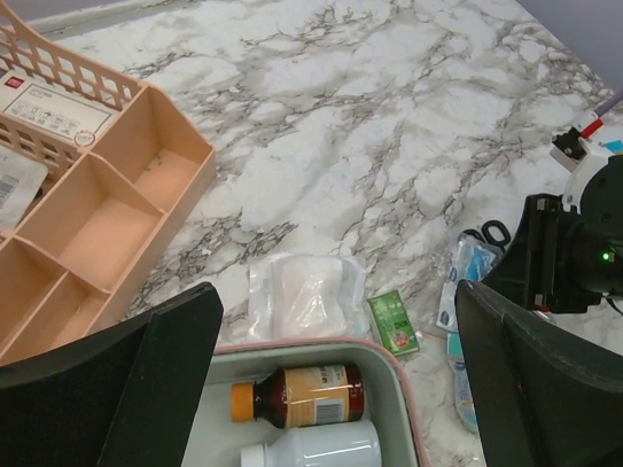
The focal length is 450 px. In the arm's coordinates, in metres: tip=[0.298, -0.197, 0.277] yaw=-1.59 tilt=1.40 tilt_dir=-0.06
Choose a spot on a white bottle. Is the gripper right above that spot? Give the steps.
White bottle: at (333, 456)
Where the gripper would land: (280, 401)
Offset right in the image: about 0.040 m
Offset up in the image: about -0.035 m
Image right, in the arm's axes = (cos(yaw), sin(yaw)) = (cos(-1.59), sin(-1.59)) = (-0.019, -1.000)
Image up, in the arm's axes = (-sin(yaw), cos(yaw)) = (1.000, -0.019)
Move = offset right * image right + offset up * image up = 0.040 * (-0.019, -1.000) + (-0.035) * (1.000, -0.019) = (-0.036, -0.039) m
Goal = tip + move = (0.298, -0.197) + (-0.036, -0.039) = (0.262, -0.236) m
Length of the move = sqrt((-0.036)^2 + (-0.039)^2) = 0.053 m
Lined up (within 0.02 m)? 0.053 >= 0.02, so no
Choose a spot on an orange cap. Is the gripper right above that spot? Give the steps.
Orange cap: at (243, 413)
Where the gripper would land: (280, 401)
Offset right in the image: about -0.025 m
Offset up in the image: about -0.007 m
Image right, in the arm's axes = (cos(yaw), sin(yaw)) = (cos(-1.59), sin(-1.59)) = (-0.019, -1.000)
Image up, in the arm's axes = (-sin(yaw), cos(yaw)) = (1.000, -0.019)
Move = offset right * image right + offset up * image up = -0.025 * (-0.019, -1.000) + (-0.007) * (1.000, -0.019) = (-0.007, 0.025) m
Goal = tip + move = (0.298, -0.197) + (-0.007, 0.025) = (0.291, -0.172) m
Length of the move = sqrt((-0.007)^2 + 0.025^2) = 0.026 m
Lined up (within 0.02 m)? 0.026 >= 0.02, so no
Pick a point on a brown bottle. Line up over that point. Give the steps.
Brown bottle: at (306, 396)
Where the gripper would land: (280, 401)
Offset right in the image: about 0.019 m
Offset up in the image: about 0.004 m
Image right, in the arm's axes = (cos(yaw), sin(yaw)) = (cos(-1.59), sin(-1.59)) = (-0.019, -1.000)
Image up, in the arm's axes = (-sin(yaw), cos(yaw)) = (1.000, -0.019)
Move = offset right * image right + offset up * image up = 0.019 * (-0.019, -1.000) + 0.004 * (1.000, -0.019) = (0.004, -0.019) m
Goal = tip + move = (0.298, -0.197) + (0.004, -0.019) = (0.302, -0.216) m
Length of the move = sqrt(0.004^2 + (-0.019)^2) = 0.019 m
Already lined up (within 0.02 m)? 0.019 < 0.02, so yes
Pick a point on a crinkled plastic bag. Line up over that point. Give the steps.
Crinkled plastic bag: at (304, 295)
Where the gripper would land: (280, 401)
Offset right in the image: about 0.015 m
Offset up in the image: about 0.092 m
Image right, in the arm's axes = (cos(yaw), sin(yaw)) = (cos(-1.59), sin(-1.59)) = (-0.019, -1.000)
Image up, in the arm's axes = (-sin(yaw), cos(yaw)) = (1.000, -0.019)
Move = offset right * image right + offset up * image up = 0.015 * (-0.019, -1.000) + 0.092 * (1.000, -0.019) = (0.092, -0.017) m
Goal = tip + move = (0.298, -0.197) + (0.092, -0.017) = (0.390, -0.214) m
Length of the move = sqrt(0.092^2 + (-0.017)^2) = 0.094 m
Already lined up (within 0.02 m)? 0.094 >= 0.02, so no
